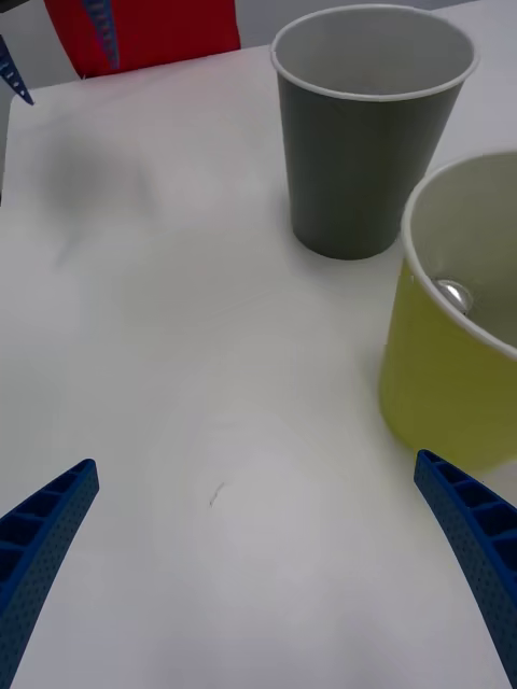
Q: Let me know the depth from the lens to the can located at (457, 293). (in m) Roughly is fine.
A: ~0.40 m
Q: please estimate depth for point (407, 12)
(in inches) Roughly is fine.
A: ~19 in
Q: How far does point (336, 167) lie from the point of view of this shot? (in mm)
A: ~446 mm
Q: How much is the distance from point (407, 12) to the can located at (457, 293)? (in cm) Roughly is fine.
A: ~34 cm
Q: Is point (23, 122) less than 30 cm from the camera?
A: no
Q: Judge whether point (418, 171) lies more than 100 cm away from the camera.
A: no
